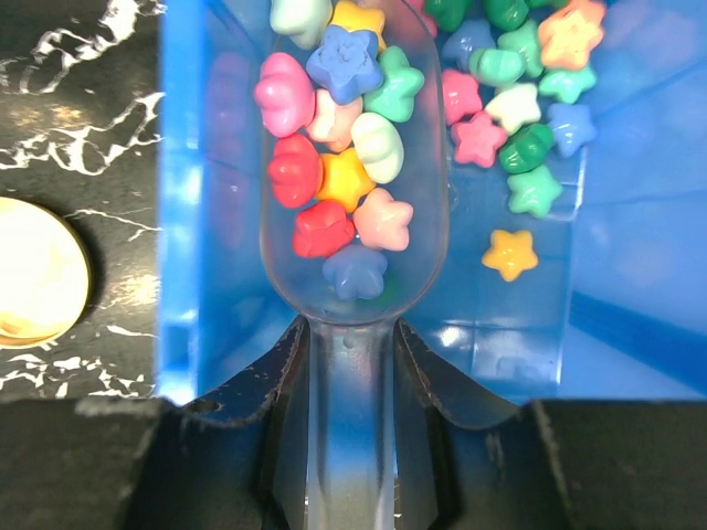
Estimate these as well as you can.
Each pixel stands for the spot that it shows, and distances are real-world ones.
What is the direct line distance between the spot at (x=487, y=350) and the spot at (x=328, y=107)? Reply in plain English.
Straight line: 14.0 cm.
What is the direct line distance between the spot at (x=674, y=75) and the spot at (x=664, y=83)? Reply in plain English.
Straight line: 0.4 cm.
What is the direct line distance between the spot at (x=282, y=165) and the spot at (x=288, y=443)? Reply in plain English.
Straight line: 8.5 cm.
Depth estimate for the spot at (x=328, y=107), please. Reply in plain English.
Maybe 13.9 cm.
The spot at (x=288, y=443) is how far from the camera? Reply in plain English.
I'd estimate 8.3 cm.
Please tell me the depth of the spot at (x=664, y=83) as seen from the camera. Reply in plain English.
15.0 cm or so.
